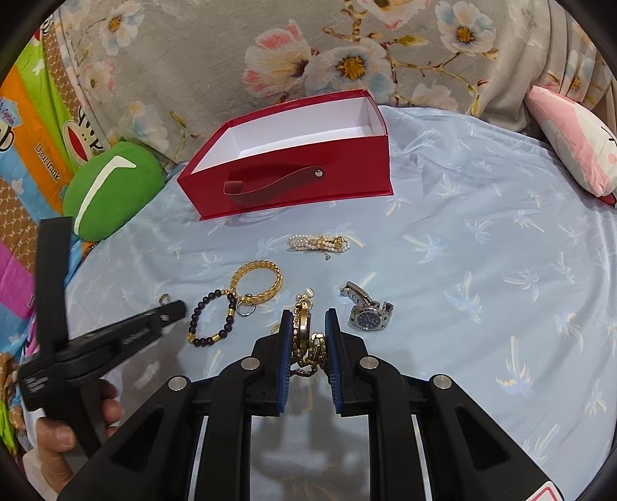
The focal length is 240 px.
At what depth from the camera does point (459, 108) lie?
44.2 centimetres

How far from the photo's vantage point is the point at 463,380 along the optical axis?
137 millimetres

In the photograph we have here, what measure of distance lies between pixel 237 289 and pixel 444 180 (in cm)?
31.8

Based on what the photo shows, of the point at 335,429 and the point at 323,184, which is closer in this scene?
the point at 335,429

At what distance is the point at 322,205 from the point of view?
333 millimetres

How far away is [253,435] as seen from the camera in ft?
0.469

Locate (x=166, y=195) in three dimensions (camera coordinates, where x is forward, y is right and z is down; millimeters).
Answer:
(511, -362, -160)

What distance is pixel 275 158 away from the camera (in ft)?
0.962

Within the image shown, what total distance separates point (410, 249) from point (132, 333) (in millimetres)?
256

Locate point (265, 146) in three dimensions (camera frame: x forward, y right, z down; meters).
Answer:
(0.514, -0.105, -0.267)

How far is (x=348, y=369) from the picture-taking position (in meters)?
0.074

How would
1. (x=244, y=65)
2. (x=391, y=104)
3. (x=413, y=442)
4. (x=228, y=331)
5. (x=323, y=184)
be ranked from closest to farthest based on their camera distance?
(x=413, y=442) < (x=228, y=331) < (x=323, y=184) < (x=244, y=65) < (x=391, y=104)

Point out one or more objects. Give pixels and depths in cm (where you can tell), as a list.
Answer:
- striped cartoon cloth (35,154)
- gold-link watch (305,339): 10.6 cm
- red box (293,166): 30.1 cm
- silver watch (368,312): 18.2 cm
- pearl bracelet (320,243)

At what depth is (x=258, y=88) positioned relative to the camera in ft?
1.540

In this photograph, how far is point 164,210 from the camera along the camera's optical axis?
46.9cm

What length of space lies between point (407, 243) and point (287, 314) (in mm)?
184

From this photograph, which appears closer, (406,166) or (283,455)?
(283,455)

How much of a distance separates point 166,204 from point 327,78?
0.489m
